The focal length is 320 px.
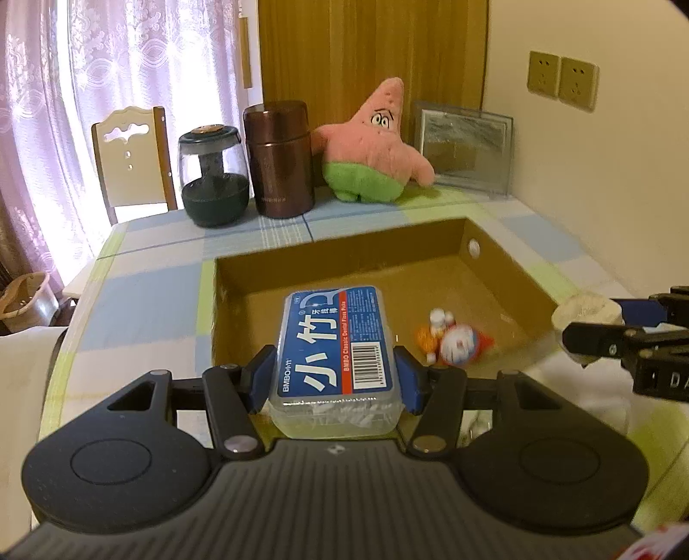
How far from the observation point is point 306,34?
46.6cm

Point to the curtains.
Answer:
(64, 86)

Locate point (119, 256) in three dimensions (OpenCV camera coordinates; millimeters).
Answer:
(-376, -31, 469)

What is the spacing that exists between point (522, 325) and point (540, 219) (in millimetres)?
339

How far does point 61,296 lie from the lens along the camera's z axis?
1.37 metres

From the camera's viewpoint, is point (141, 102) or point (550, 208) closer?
point (550, 208)

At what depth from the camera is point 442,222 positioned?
1.369 ft

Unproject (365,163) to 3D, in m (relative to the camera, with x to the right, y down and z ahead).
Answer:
(0.051, -0.188, 0.525)

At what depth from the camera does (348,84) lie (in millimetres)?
547

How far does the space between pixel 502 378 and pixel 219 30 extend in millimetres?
1492

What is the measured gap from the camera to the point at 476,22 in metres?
0.51

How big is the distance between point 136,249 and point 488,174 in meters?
0.71

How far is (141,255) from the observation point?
1.543 ft

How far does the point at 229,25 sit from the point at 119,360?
135.4 cm

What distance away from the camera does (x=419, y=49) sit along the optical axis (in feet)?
1.74

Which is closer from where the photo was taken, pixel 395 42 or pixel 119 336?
pixel 119 336

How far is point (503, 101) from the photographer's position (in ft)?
1.90

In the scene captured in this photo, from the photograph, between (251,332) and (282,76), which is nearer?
(251,332)
